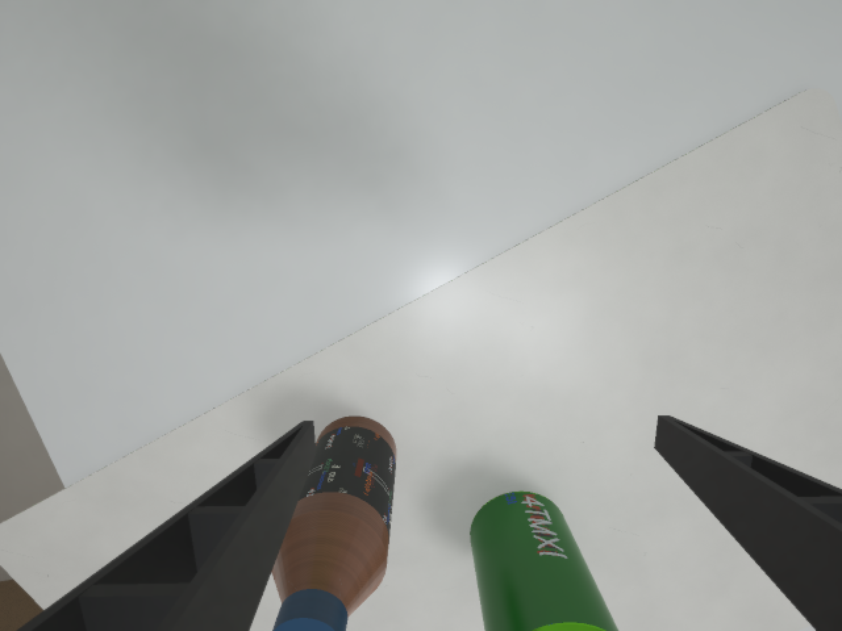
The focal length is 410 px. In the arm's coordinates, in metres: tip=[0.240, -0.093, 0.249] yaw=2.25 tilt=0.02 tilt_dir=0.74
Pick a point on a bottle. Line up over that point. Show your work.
Bottle: at (338, 527)
Going straight down, the gripper lands at: (444, 298)
Error right in the image ≈ -0.057 m
Error up in the image ≈ -0.090 m
Image right, in the arm's axes = (cos(yaw), sin(yaw)) = (cos(2.25), sin(2.25)) = (-0.628, 0.778)
Image up, in the arm's axes = (-sin(yaw), cos(yaw)) = (-0.778, -0.628)
Move = error right * image right + error up * image up = -0.057 * (-0.628, 0.778) + (-0.090) * (-0.778, -0.628) = (0.106, 0.012) m
New position = tip + move = (0.240, -0.093) + (0.106, 0.012) = (0.346, -0.081) m
Length of the move = sqrt(0.106^2 + 0.012^2) = 0.107 m
Lined up before the move (within 0.02 m)? 0.107 >= 0.02, so no
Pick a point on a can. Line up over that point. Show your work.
Can: at (533, 569)
Going straight down, the gripper lands at: (444, 298)
Error right in the image ≈ 0.046 m
Error up in the image ≈ -0.148 m
Image right, in the arm's axes = (cos(yaw), sin(yaw)) = (cos(2.25), sin(2.25)) = (-0.628, 0.778)
Image up, in the arm's axes = (-sin(yaw), cos(yaw)) = (-0.778, -0.628)
Move = error right * image right + error up * image up = 0.046 * (-0.628, 0.778) + (-0.148) * (-0.778, -0.628) = (0.086, 0.129) m
New position = tip + move = (0.240, -0.093) + (0.086, 0.129) = (0.326, 0.036) m
Length of the move = sqrt(0.086^2 + 0.129^2) = 0.155 m
Lined up before the move (within 0.02 m)? 0.155 >= 0.02, so no
